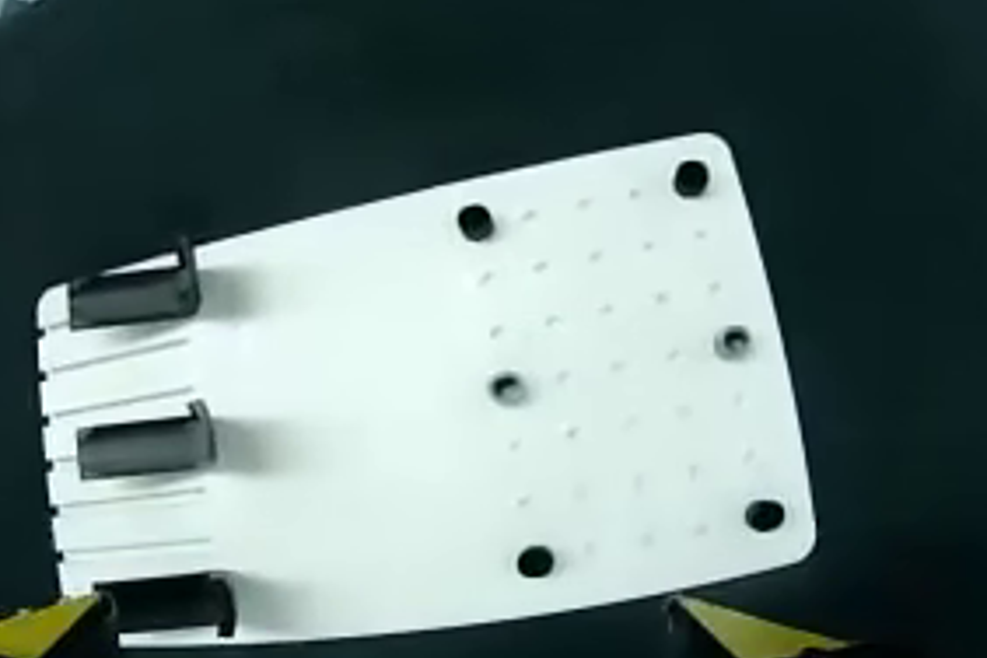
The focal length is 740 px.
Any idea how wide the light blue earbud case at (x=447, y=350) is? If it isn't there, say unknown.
unknown
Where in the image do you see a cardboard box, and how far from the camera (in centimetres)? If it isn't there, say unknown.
unknown
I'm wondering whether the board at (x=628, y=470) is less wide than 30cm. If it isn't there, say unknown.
Yes.
